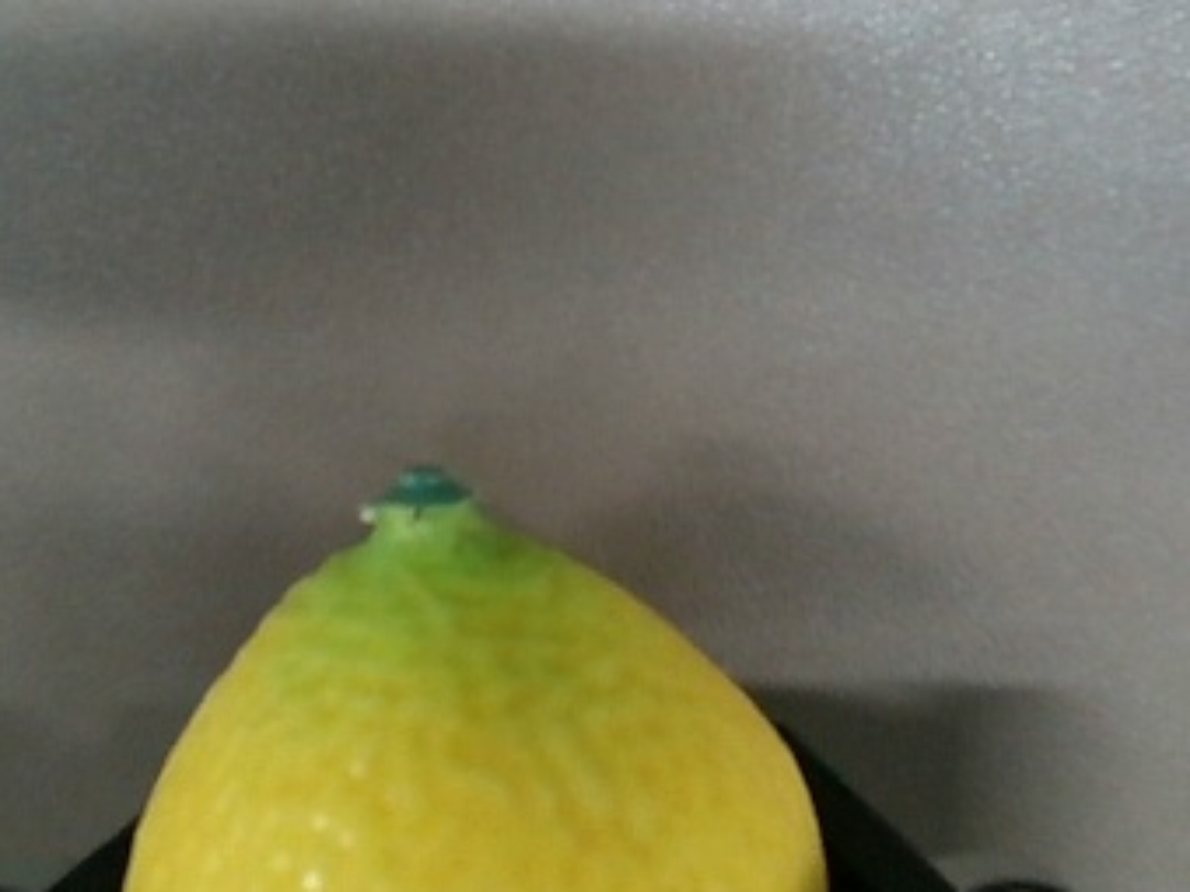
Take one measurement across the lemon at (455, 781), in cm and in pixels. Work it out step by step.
True size ≈ 5.2 cm
Opposite edges: (159, 781), (799, 781)
Apparent size = 799 − 159 = 640 px
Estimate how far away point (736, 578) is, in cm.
14.7
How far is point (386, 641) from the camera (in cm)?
10.9
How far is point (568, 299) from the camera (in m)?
0.143
